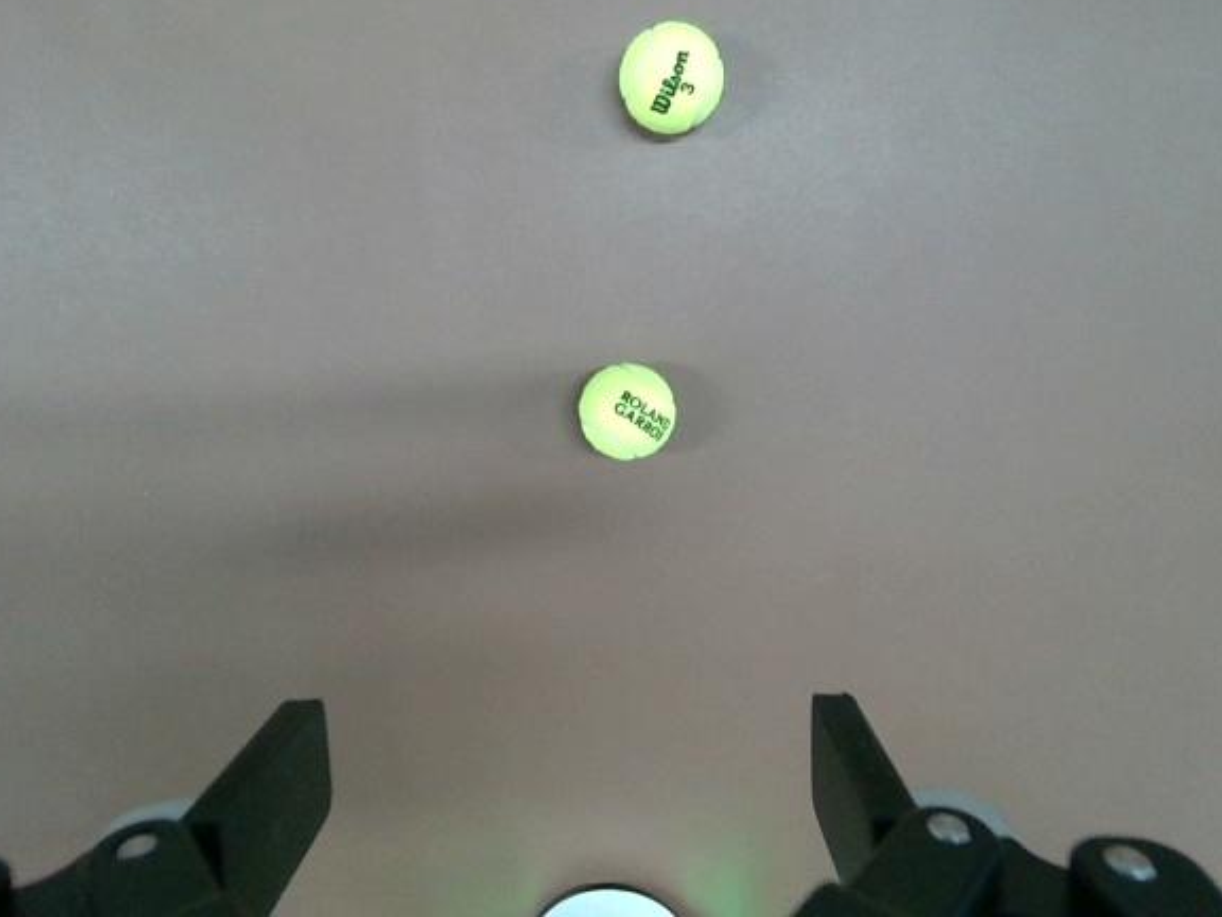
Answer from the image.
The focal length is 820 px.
the yellow-green tennis ball @ [673, 66] z distance from camera (centimeters) = 51
required jaw opening for the yellow-green tennis ball @ [673, 66] (centimeters) = 7
